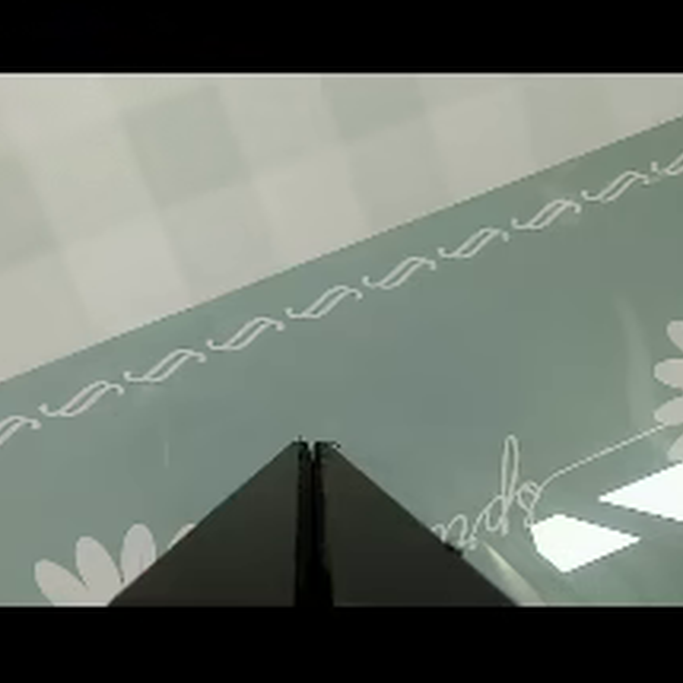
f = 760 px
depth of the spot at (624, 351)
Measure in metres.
0.352 m or so.
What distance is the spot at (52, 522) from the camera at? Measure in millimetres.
The camera is 303 mm from the spot at (52, 522).
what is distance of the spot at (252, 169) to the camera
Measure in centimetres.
The camera is 30.1 cm from the spot at (252, 169).
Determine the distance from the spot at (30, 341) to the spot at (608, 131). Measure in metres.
It comes to 0.256 m.
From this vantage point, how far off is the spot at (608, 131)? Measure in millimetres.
The camera is 334 mm from the spot at (608, 131).
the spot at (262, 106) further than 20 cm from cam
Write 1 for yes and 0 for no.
1
